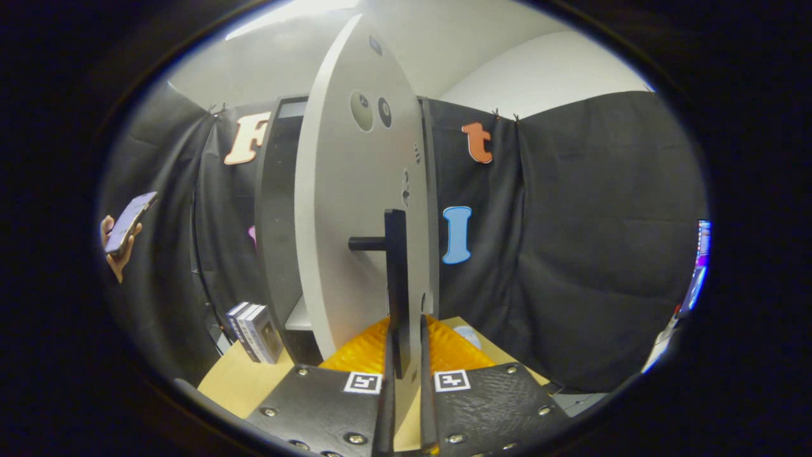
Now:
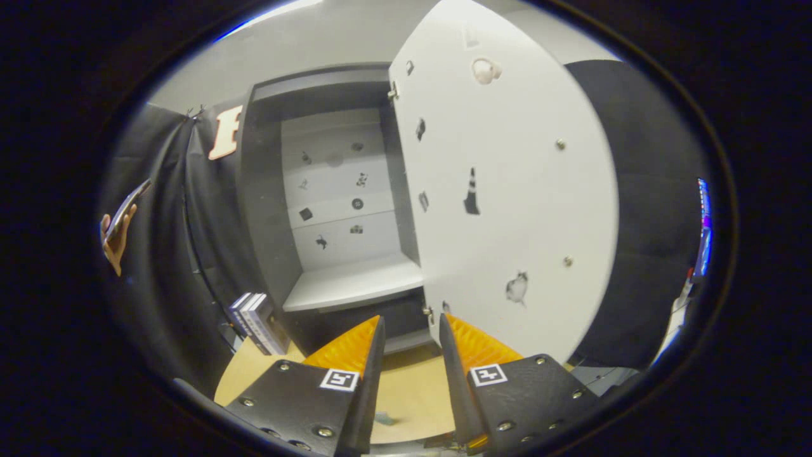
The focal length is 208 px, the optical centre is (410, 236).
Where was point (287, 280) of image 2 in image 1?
[290, 301]
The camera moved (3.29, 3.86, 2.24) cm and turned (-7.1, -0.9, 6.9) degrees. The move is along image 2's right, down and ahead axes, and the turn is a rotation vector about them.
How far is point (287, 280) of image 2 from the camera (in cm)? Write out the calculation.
In image 1: (290, 301)
Lens distortion: too large to triangulate
Depth by eye ≈ 46.4 cm
